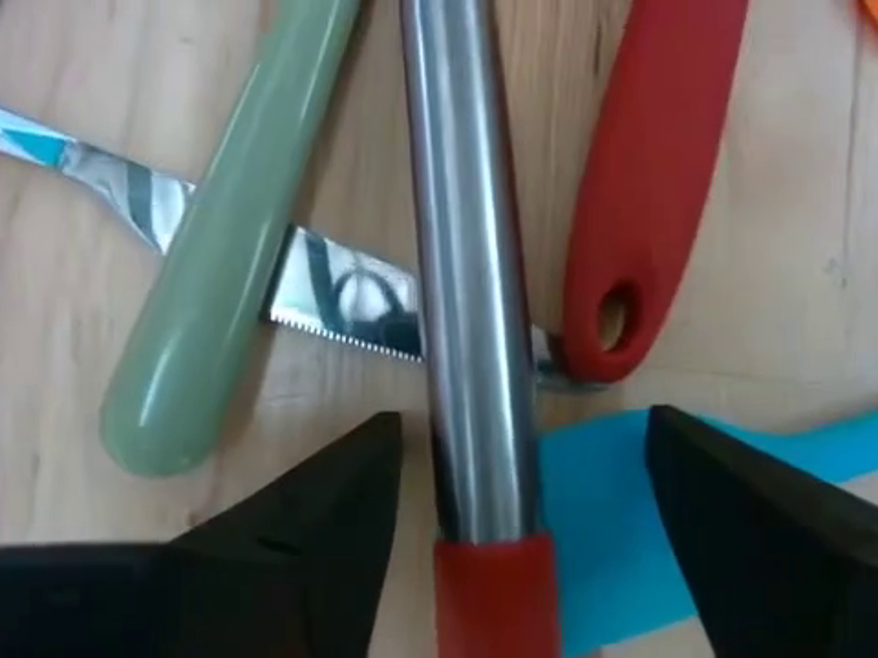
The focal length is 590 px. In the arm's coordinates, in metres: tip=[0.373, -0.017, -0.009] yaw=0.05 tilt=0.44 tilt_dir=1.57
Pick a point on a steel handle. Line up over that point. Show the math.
Steel handle: at (463, 275)
Spot straight below the gripper: (532, 437)
Gap right in the image ≈ -0.013 m
Gap up in the image ≈ 0.026 m
Image right, in the arm's axes = (cos(yaw), sin(yaw)) = (cos(0.05), sin(0.05)) = (0.999, 0.050)
Image up, in the arm's axes = (-sin(yaw), cos(yaw)) = (-0.050, 0.999)
Move = gap right * image right + gap up * image up = -0.013 * (0.999, 0.050) + 0.026 * (-0.050, 0.999) = (-0.014, 0.025) m
Goal = tip + move = (0.373, -0.017) + (-0.014, 0.025) = (0.359, 0.008) m
Length of the move = sqrt((-0.014)^2 + 0.025^2) = 0.029 m
Lined up already (within 0.02 m)? 0.029 >= 0.02, so no
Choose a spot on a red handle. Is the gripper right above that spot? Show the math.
Red handle: at (648, 181)
Spot straight below the gripper: (532, 437)
Gap right in the image ≈ 0.019 m
Gap up in the image ≈ 0.044 m
Image right, in the arm's axes = (cos(yaw), sin(yaw)) = (cos(0.05), sin(0.05)) = (0.999, 0.050)
Image up, in the arm's axes = (-sin(yaw), cos(yaw)) = (-0.050, 0.999)
Move = gap right * image right + gap up * image up = 0.019 * (0.999, 0.050) + 0.044 * (-0.050, 0.999) = (0.017, 0.045) m
Goal = tip + move = (0.373, -0.017) + (0.017, 0.045) = (0.390, 0.028) m
Length of the move = sqrt(0.017^2 + 0.045^2) = 0.048 m
Lined up (within 0.02 m)? 0.048 >= 0.02, so no
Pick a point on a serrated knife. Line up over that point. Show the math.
Serrated knife: at (330, 300)
Spot straight below the gripper: (532, 437)
Gap right in the image ≈ -0.037 m
Gap up in the image ≈ 0.025 m
Image right, in the arm's axes = (cos(yaw), sin(yaw)) = (cos(0.05), sin(0.05)) = (0.999, 0.050)
Image up, in the arm's axes = (-sin(yaw), cos(yaw)) = (-0.050, 0.999)
Move = gap right * image right + gap up * image up = -0.037 * (0.999, 0.050) + 0.025 * (-0.050, 0.999) = (-0.038, 0.023) m
Goal = tip + move = (0.373, -0.017) + (-0.038, 0.023) = (0.335, 0.006) m
Length of the move = sqrt((-0.038)^2 + 0.023^2) = 0.044 m
Lined up already (within 0.02 m)? 0.044 >= 0.02, so no
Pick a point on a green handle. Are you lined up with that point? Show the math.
Green handle: at (236, 258)
Spot straight below the gripper: (532, 437)
Gap right in the image ≈ -0.053 m
Gap up in the image ≈ 0.032 m
Image right, in the arm's axes = (cos(yaw), sin(yaw)) = (cos(0.05), sin(0.05)) = (0.999, 0.050)
Image up, in the arm's axes = (-sin(yaw), cos(yaw)) = (-0.050, 0.999)
Move = gap right * image right + gap up * image up = -0.053 * (0.999, 0.050) + 0.032 * (-0.050, 0.999) = (-0.055, 0.029) m
Goal = tip + move = (0.373, -0.017) + (-0.055, 0.029) = (0.318, 0.012) m
Length of the move = sqrt((-0.055)^2 + 0.029^2) = 0.062 m
Lined up (within 0.02 m)? 0.062 >= 0.02, so no
